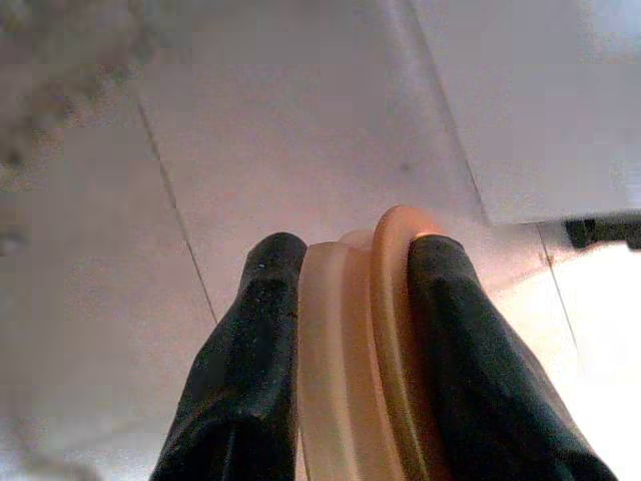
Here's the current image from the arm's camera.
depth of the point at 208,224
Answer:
~65.5 cm.
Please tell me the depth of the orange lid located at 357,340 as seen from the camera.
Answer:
~7.5 cm.
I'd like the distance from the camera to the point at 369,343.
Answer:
~7.5 cm.
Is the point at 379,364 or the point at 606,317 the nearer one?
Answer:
The point at 379,364.
